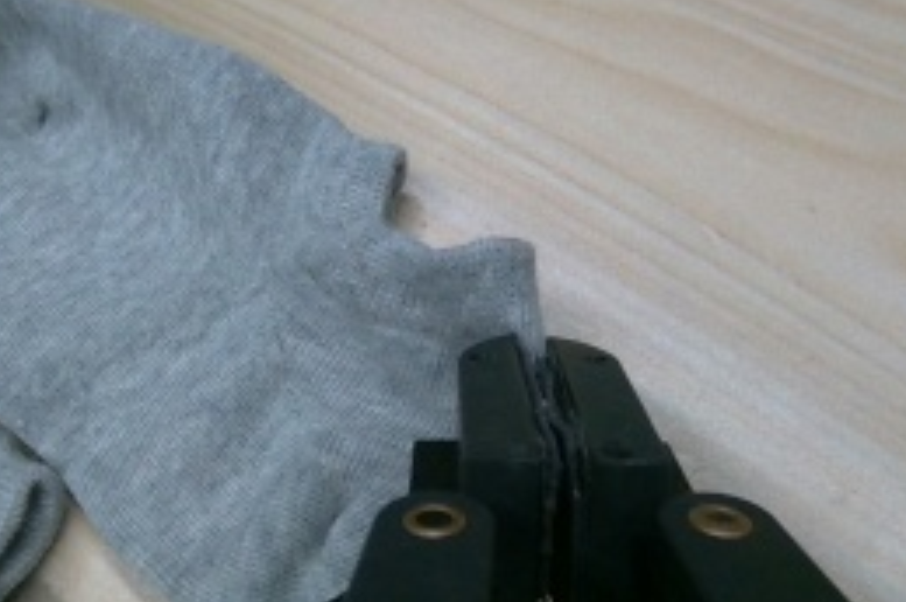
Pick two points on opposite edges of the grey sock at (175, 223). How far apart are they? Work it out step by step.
Physical size ≈ 7.3 cm
Edges: (10, 428), (285, 88)
Apparent size = √((285 − 10)² + (428 − 88)²) = 437 px
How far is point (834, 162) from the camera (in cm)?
13.4
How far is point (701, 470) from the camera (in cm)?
11.4
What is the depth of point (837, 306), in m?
0.123
